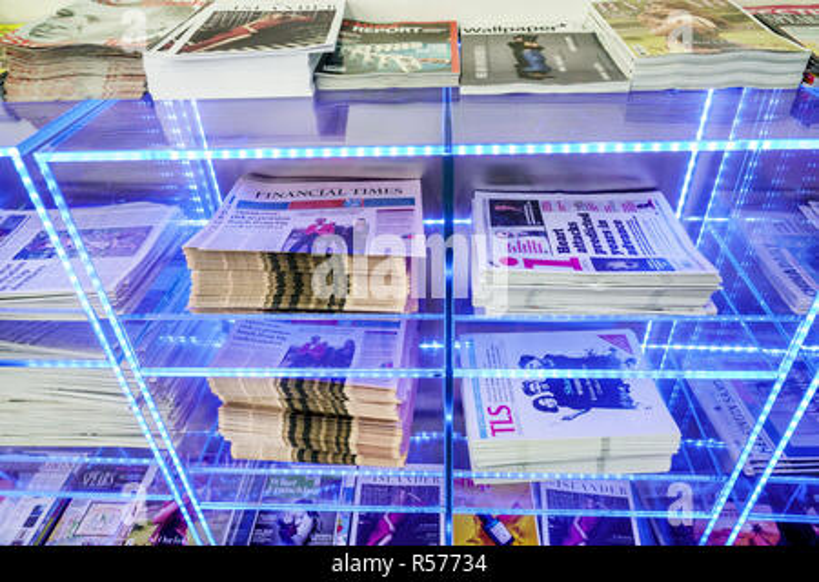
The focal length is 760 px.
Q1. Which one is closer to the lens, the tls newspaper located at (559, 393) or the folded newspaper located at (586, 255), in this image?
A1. Pretty sure it's the folded newspaper.

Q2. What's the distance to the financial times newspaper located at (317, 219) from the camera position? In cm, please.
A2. Somewhere near 112.0 cm.

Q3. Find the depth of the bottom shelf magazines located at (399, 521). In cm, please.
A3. Maybe 146.9 cm.

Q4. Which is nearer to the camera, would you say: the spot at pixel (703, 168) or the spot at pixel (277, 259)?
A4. The spot at pixel (277, 259), it seems.

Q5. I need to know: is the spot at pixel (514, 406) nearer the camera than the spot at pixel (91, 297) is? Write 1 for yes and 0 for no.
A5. 0

